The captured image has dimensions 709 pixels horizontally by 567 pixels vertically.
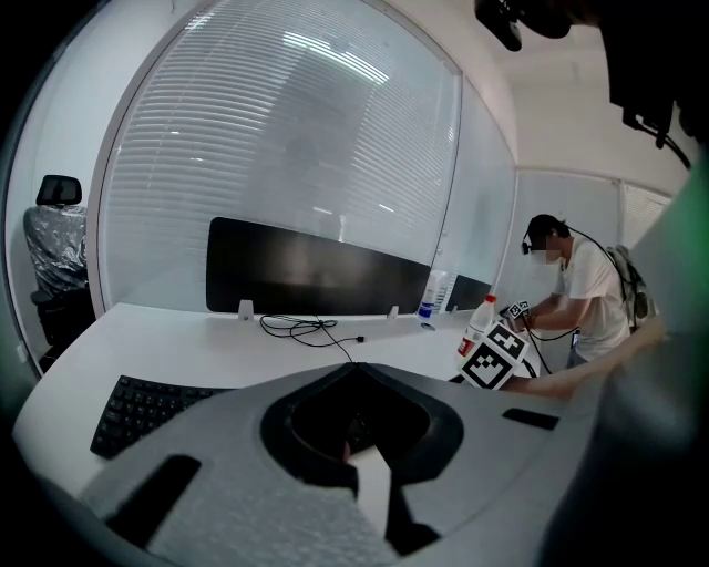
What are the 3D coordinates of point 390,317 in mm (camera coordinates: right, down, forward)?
(150, 143, 680)

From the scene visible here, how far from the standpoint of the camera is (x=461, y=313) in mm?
1046

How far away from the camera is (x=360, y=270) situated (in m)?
0.544

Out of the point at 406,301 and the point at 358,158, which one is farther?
the point at 406,301

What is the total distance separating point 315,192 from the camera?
0.438 m

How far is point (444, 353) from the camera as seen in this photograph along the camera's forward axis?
49.1cm

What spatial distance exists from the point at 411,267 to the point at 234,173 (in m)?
0.670

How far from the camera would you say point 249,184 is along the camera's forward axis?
1.157 ft

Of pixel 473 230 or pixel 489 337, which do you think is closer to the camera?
pixel 489 337

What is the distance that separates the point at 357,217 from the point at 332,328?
14.20 inches

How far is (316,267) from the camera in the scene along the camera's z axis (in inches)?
18.38

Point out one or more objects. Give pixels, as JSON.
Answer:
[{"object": "keyboard", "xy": [141, 409]}]

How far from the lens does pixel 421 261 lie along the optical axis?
0.729 meters

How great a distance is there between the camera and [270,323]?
42.3 cm

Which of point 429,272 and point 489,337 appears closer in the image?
point 489,337

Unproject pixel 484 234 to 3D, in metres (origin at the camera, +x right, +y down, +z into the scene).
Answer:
(0.932, -0.351, 0.997)

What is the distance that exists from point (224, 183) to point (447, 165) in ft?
2.957

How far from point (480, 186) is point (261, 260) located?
126.4 cm
